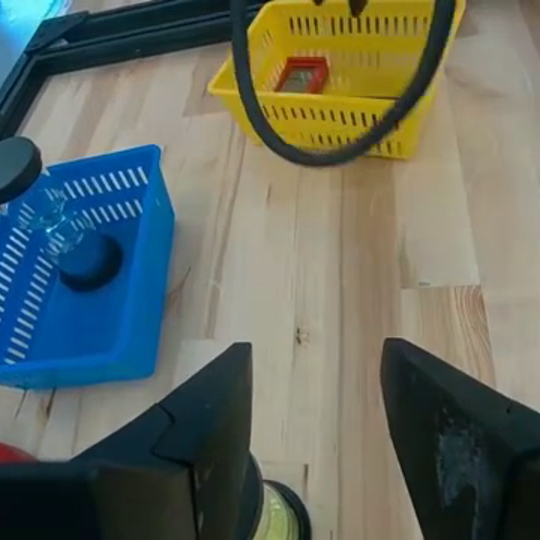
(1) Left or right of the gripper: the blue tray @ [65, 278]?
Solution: Left.
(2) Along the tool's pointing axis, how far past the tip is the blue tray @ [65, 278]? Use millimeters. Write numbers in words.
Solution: Two hundred thirteen millimetres.
